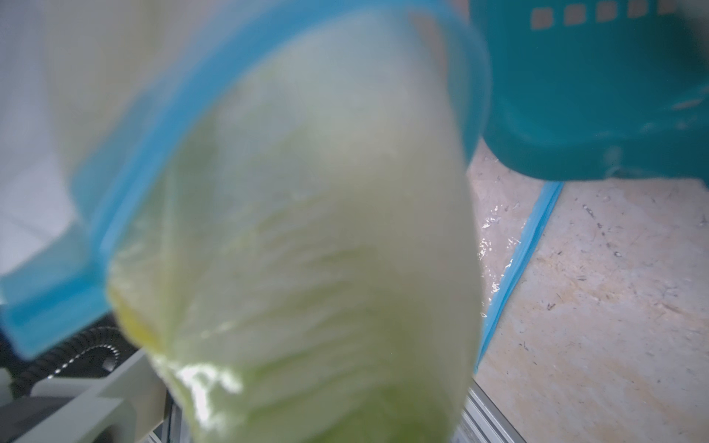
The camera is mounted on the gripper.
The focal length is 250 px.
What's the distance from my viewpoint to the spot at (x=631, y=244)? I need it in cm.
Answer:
14.6 cm
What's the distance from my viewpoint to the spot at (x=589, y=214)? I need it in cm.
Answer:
16.1 cm
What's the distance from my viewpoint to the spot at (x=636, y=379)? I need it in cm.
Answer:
15.8 cm
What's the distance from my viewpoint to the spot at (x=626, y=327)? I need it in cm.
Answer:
15.7 cm
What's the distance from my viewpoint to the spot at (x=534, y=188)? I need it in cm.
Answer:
19.0 cm
